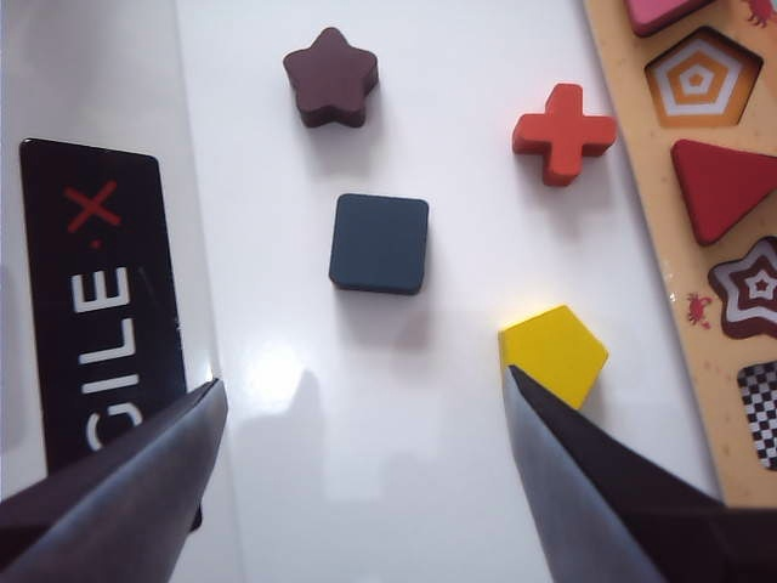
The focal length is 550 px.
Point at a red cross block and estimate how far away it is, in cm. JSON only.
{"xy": [562, 134], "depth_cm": 19.1}
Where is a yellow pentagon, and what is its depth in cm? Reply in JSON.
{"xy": [551, 346], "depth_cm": 18.3}
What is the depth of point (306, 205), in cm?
20.1
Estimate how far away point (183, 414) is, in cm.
10.9
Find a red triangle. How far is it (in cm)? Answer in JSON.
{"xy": [724, 182], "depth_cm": 17.9}
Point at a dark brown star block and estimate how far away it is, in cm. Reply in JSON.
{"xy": [333, 75], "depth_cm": 19.4}
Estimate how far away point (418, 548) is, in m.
0.19
